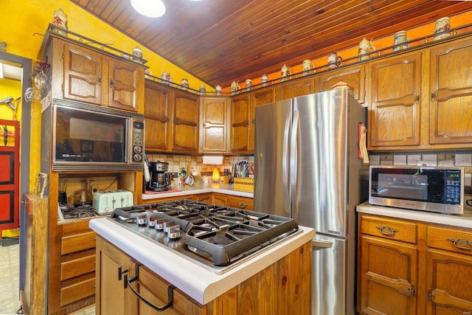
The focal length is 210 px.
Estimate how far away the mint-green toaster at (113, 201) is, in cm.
192.4
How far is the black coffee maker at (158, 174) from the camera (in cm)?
243.9
